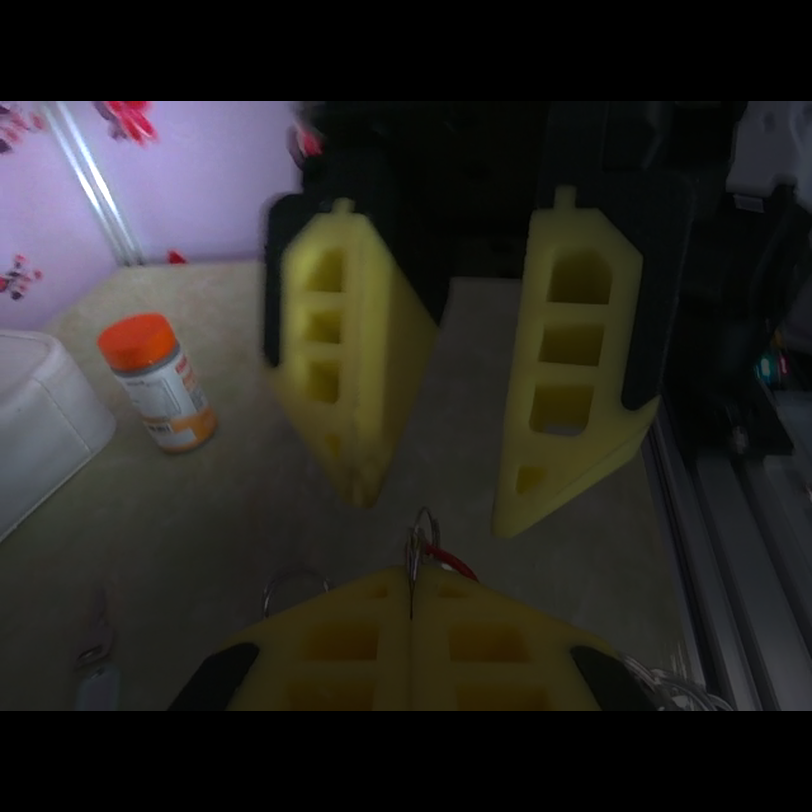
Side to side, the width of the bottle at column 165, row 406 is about 5.0 cm.
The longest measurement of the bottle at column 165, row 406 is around 11.6 cm.
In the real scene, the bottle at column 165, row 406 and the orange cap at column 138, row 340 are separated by 5.6 cm, point to point.
